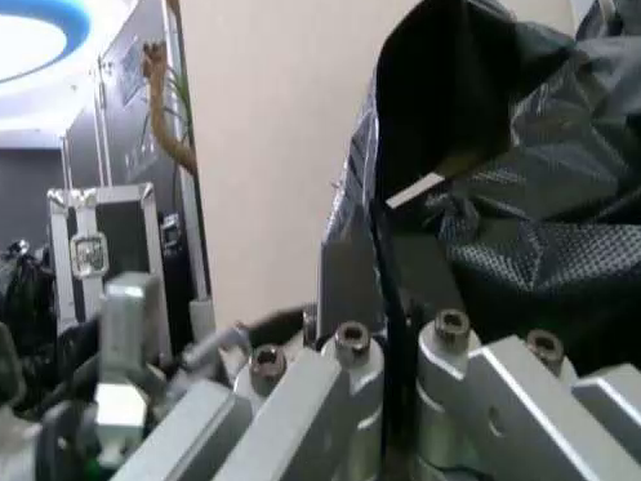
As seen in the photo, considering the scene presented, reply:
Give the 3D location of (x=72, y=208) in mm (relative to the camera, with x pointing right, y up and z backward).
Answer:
(-582, 57, -996)

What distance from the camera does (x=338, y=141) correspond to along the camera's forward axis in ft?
1.569

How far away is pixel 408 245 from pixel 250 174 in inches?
19.97

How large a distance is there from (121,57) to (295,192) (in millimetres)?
1470

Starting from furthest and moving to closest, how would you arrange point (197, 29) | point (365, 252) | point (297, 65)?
point (197, 29) > point (297, 65) > point (365, 252)

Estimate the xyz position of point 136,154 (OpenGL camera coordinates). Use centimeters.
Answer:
(-71.3, 25.1, -163.4)

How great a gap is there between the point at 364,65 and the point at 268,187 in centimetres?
20.0

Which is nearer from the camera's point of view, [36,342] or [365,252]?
[365,252]

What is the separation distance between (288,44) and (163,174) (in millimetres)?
1069

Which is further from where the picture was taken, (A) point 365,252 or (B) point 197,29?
(B) point 197,29

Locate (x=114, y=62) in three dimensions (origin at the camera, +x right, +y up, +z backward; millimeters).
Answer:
(-862, 557, -1754)

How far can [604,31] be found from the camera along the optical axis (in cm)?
25.2

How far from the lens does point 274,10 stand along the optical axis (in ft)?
1.788

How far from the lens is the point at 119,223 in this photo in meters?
1.051

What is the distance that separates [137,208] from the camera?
1076 millimetres

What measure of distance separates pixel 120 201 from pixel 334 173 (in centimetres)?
76.8

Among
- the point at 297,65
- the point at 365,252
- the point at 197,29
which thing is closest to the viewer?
the point at 365,252

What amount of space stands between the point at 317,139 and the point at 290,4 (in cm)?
13.5

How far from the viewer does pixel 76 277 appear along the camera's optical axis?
997 mm

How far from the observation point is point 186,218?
1384 millimetres

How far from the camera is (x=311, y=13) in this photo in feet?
1.623

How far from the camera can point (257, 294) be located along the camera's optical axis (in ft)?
2.025
